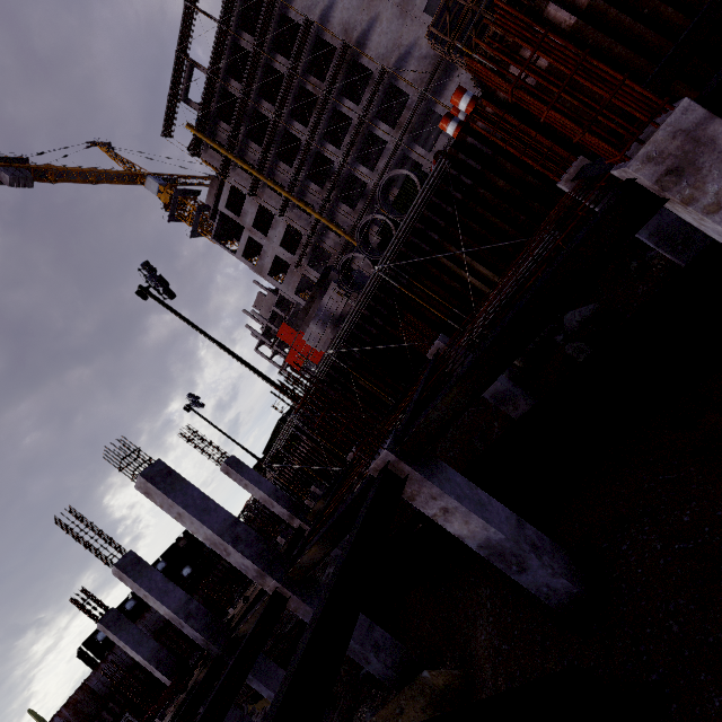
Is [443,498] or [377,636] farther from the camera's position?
[377,636]

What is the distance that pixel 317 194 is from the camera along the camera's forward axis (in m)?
38.0

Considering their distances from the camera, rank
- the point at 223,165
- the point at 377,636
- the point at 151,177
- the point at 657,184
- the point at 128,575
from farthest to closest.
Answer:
1. the point at 151,177
2. the point at 223,165
3. the point at 128,575
4. the point at 377,636
5. the point at 657,184

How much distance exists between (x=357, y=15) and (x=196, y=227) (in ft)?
124

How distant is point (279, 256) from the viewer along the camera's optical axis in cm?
4481

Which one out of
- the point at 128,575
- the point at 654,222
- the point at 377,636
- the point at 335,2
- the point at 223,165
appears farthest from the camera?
the point at 223,165

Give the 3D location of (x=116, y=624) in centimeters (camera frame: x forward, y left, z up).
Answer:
(1380, 933, -1007)

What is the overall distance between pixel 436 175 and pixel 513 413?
7922mm

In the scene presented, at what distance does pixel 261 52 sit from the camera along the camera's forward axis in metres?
34.2

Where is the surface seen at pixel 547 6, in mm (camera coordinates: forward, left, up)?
(9773, -5055, 9605)

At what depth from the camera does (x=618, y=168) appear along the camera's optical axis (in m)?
3.57

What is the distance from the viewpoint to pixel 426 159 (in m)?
31.7

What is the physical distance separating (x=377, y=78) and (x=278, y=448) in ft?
103

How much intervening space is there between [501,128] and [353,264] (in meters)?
29.0

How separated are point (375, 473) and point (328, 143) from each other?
124 ft

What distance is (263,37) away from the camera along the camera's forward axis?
33375 millimetres

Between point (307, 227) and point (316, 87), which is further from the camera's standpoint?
point (307, 227)

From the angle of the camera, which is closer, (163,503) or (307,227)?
(163,503)

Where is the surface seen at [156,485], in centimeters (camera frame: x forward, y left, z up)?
(845, 479, -292)

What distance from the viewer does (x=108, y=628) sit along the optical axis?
13.6m

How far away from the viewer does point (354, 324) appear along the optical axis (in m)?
15.4

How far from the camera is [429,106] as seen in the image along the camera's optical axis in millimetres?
31578

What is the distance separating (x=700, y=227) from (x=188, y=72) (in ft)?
162
